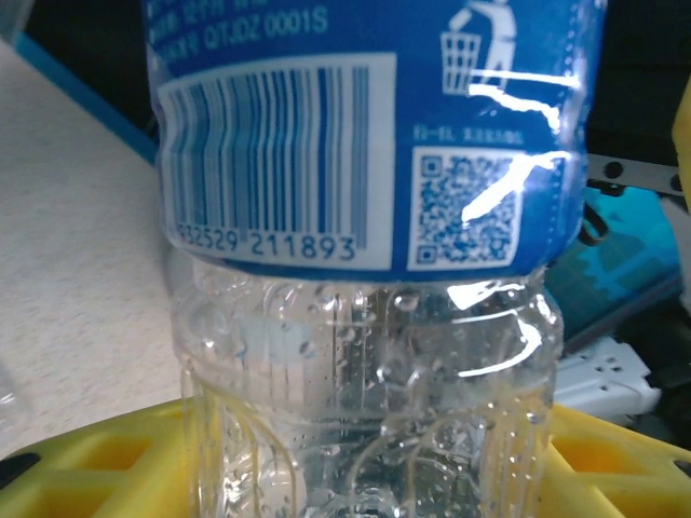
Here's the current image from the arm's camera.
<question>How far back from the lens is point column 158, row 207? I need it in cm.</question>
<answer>approx. 57.7 centimeters</answer>
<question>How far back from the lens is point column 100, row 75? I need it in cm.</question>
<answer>approx. 65.7 centimeters</answer>
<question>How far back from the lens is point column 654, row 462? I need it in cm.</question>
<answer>approx. 6.2 centimeters</answer>
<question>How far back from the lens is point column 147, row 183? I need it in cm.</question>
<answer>approx. 59.6 centimeters</answer>
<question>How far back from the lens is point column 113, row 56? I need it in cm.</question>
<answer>approx. 64.0 centimeters</answer>
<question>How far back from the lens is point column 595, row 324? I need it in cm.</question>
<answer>approx. 66.2 centimeters</answer>
